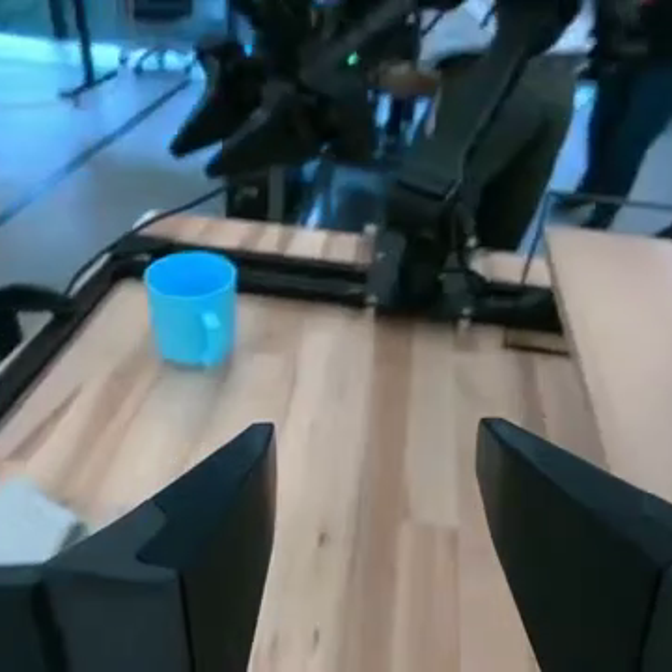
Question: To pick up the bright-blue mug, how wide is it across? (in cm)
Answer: About 7.8 centimeters

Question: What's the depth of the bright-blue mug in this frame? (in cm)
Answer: About 55.4 centimeters

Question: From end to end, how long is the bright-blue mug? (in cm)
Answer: About 11.6 centimeters

